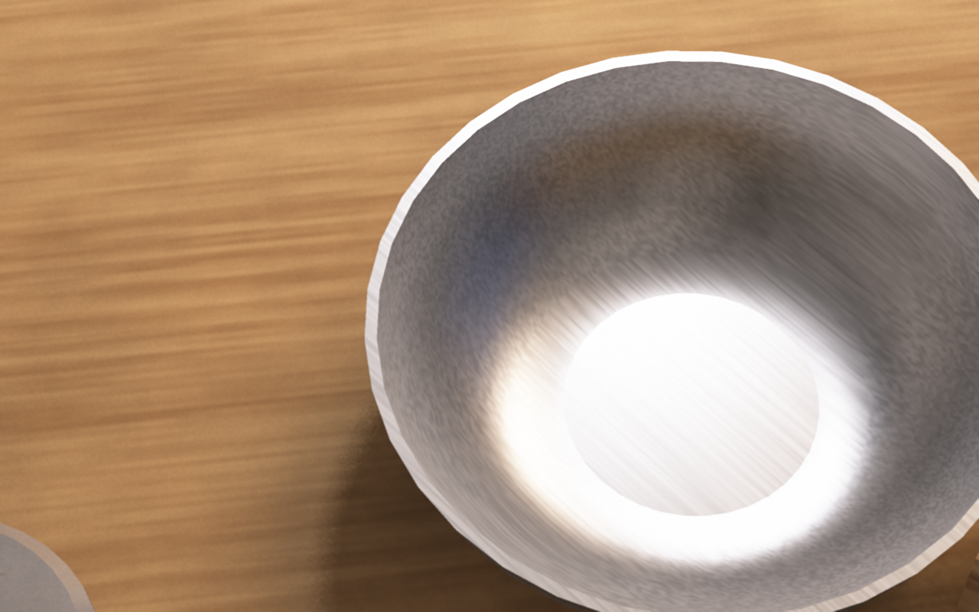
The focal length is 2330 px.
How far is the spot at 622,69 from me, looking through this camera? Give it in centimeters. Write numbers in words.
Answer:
Sixty-three centimetres.
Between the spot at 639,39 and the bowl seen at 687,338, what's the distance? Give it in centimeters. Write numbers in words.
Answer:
Eleven centimetres.
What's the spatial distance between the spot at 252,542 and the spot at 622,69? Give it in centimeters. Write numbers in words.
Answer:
Sixteen centimetres.
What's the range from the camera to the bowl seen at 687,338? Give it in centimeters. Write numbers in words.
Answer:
Sixty-three centimetres.
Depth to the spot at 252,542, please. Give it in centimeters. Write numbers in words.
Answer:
Sixty-one centimetres.
